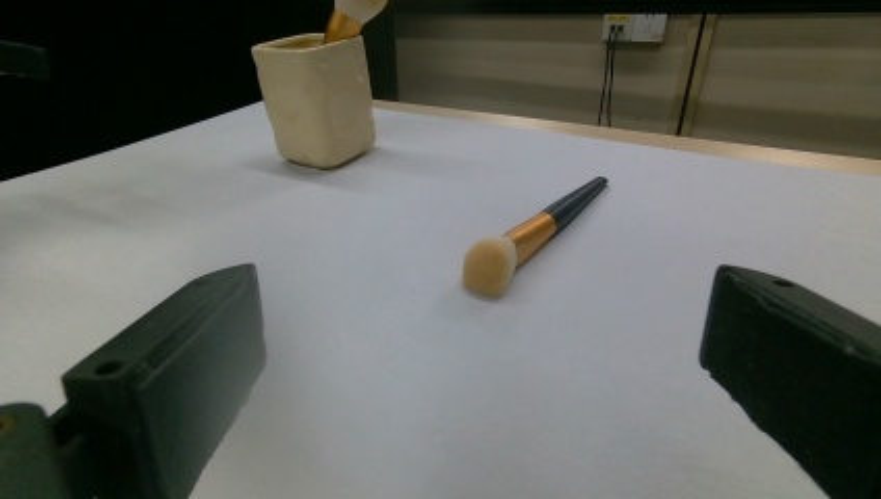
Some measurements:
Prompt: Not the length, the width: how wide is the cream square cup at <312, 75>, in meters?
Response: Somewhere near 0.098m.

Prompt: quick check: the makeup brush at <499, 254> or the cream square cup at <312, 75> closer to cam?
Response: The closer one is the makeup brush.

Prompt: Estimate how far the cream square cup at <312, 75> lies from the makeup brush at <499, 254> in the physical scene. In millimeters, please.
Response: Somewhere around 242mm.

